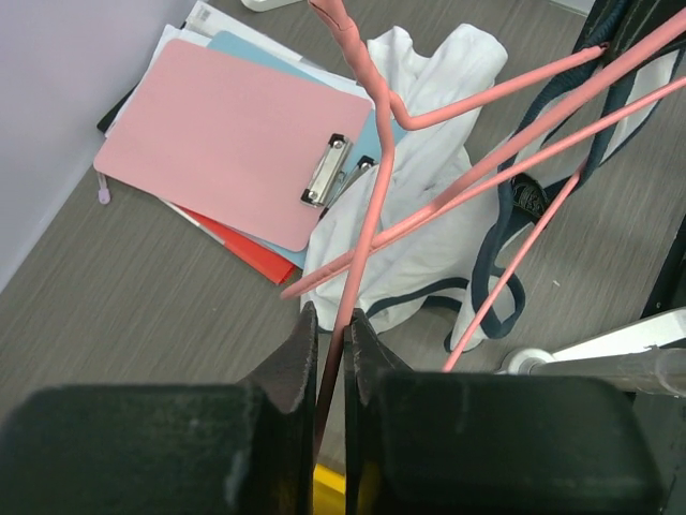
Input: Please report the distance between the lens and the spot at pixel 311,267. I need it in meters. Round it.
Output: roughly 0.48 m
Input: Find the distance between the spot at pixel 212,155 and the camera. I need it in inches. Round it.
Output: roughly 21 in
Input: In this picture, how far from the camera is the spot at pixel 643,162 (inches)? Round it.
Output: roughly 20 in
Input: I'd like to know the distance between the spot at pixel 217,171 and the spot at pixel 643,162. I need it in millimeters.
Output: roughly 527 mm
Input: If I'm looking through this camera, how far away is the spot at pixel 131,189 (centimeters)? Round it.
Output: roughly 56 cm
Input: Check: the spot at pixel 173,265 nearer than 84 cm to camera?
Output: yes
